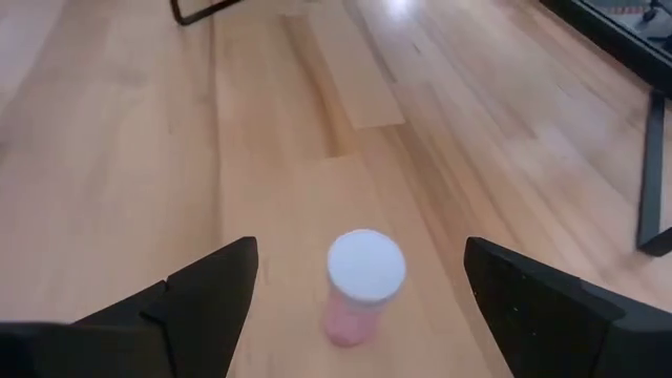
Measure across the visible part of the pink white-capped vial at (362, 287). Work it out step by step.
Actual size: about 2.1 cm
Edges: (330, 286), (398, 290)
Size in the image = sqrt((398 - 330)^2 + (290 - 286)^2) = 68 px
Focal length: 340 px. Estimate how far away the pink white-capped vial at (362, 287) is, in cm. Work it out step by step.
Distance = focal length * actual size / size in the image = 340 * 2.1 / 68 = 10.5 cm
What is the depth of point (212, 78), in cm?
27.1
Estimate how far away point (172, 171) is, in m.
0.21
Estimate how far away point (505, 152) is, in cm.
24.0
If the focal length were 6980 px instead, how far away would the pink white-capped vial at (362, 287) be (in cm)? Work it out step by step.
Distance = focal length * actual size / size in the image = 6980 * 2.1 / 68 = 215.6 cm
